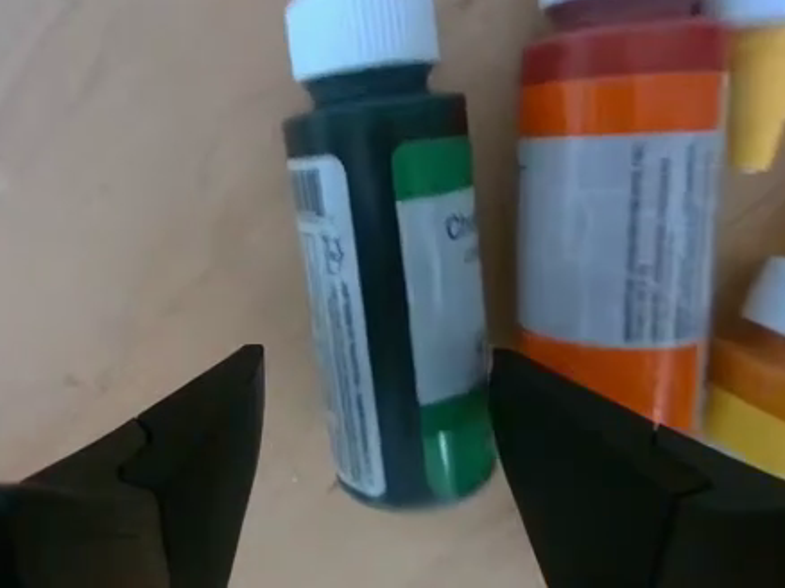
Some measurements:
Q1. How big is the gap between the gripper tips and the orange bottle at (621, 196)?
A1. Estimated at 53 mm.

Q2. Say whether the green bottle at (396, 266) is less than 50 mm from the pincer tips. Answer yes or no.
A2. yes

